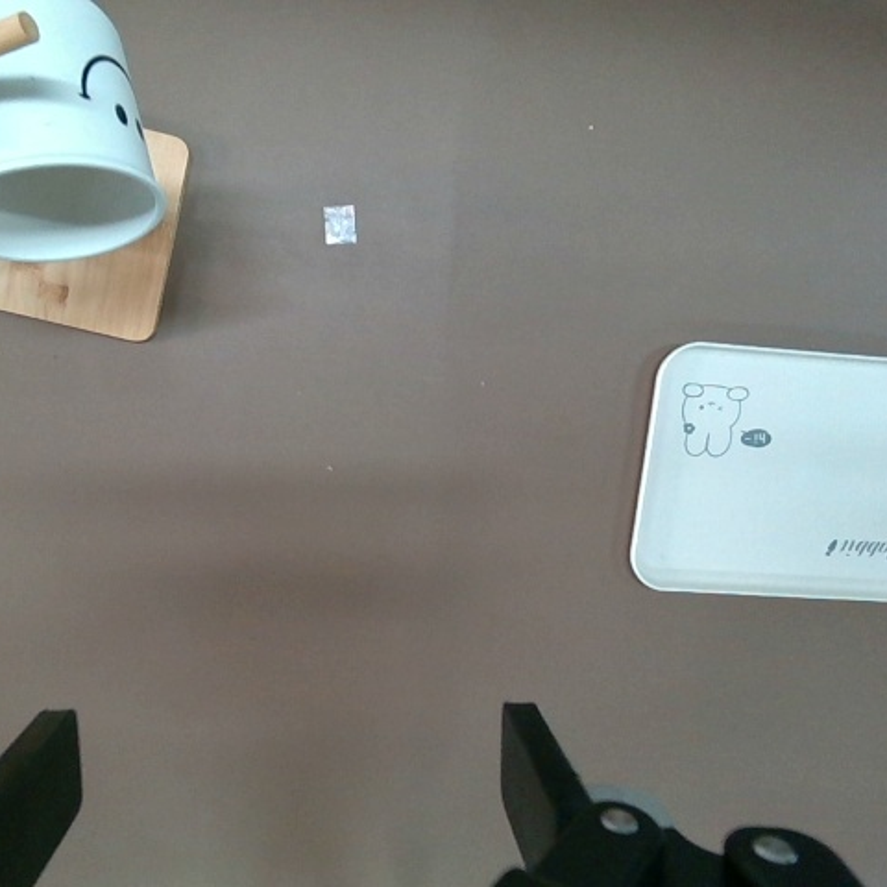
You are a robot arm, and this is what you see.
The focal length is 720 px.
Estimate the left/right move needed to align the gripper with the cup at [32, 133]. Left 10.9cm.
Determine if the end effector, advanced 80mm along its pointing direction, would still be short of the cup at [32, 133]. Yes.
